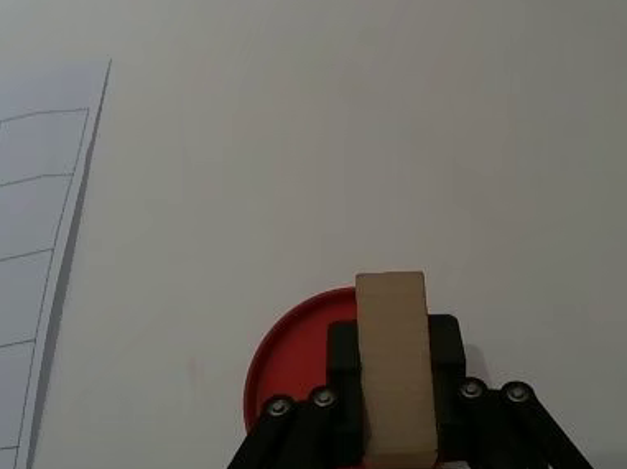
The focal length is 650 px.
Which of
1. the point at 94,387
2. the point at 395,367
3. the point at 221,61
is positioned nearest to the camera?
the point at 395,367

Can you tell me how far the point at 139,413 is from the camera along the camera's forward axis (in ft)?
0.707

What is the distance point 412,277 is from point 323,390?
38 millimetres

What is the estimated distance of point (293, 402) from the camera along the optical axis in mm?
156

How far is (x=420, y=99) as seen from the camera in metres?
0.249

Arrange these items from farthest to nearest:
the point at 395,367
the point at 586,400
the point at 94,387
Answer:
the point at 94,387 > the point at 586,400 > the point at 395,367

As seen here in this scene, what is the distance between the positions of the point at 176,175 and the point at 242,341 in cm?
7.4

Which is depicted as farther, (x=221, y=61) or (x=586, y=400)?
(x=221, y=61)

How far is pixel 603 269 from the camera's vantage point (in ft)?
0.676

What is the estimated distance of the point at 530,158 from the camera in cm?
22.9

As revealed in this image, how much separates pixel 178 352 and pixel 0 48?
0.177 metres

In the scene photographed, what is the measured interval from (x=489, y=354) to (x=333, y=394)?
0.067m

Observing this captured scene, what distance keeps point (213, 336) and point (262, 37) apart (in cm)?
13.1

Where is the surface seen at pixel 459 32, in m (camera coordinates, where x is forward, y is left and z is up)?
(0.259, -0.061, 0.084)

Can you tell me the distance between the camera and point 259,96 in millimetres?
264

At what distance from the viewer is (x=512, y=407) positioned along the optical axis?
0.487 feet

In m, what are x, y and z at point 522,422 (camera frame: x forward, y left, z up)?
(0.145, -0.047, -0.042)

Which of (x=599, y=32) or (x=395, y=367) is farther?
(x=599, y=32)

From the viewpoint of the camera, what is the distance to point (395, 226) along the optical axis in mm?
228

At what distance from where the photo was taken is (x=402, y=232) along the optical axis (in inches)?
8.89

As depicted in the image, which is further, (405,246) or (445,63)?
(445,63)

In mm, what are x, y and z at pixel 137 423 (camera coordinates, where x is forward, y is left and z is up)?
(214, 54, -59)

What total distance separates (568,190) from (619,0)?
95 mm
